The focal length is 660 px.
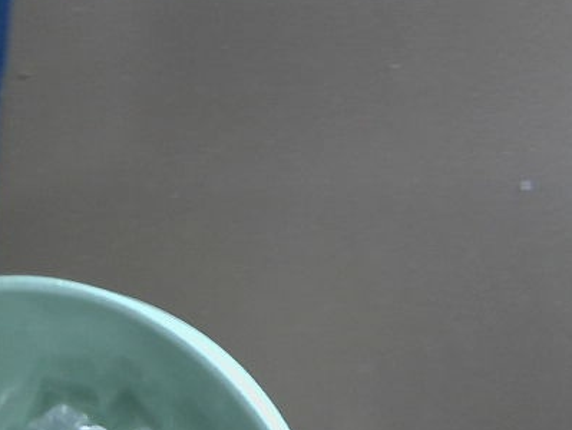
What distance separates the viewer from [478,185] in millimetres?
221

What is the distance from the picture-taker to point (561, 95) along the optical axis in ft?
0.727

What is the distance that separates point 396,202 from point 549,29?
78 mm

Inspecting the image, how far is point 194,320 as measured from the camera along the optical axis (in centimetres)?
22.4

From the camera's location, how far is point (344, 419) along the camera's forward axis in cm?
21.4

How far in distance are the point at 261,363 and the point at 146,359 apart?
0.138 feet

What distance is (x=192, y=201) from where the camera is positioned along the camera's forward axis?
230 millimetres

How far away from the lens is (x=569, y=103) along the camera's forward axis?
0.725 ft

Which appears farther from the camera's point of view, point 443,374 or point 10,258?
point 10,258

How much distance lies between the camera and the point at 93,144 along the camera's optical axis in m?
0.236

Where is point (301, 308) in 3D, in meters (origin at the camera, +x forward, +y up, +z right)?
(0.221, -0.031, 0.005)

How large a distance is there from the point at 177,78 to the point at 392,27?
0.254 ft

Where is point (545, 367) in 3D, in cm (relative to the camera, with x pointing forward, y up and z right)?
(21.2, -4.8, 8.2)

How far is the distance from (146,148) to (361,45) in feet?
0.274

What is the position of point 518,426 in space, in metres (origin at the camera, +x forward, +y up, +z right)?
(0.210, -0.066, 0.073)

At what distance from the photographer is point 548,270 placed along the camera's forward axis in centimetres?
21.6

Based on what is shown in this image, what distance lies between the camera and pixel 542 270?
0.216 m

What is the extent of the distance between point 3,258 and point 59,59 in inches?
2.95

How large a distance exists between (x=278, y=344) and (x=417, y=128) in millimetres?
86
